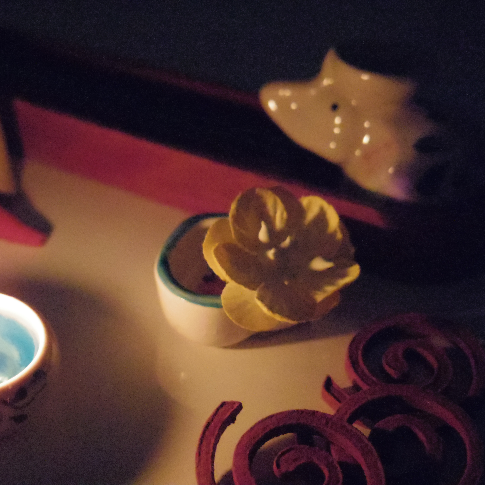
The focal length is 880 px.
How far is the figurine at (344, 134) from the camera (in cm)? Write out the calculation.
Endpoints: (267, 83), (431, 194)
Physical size: about 4.5 cm
Size in the image = sqrt((431 - 267)^2 + (194 - 83)^2) = 198 px
Depth = focal length * physical size / size in the image = 880 * 4.5 / 198 = 20.0 cm
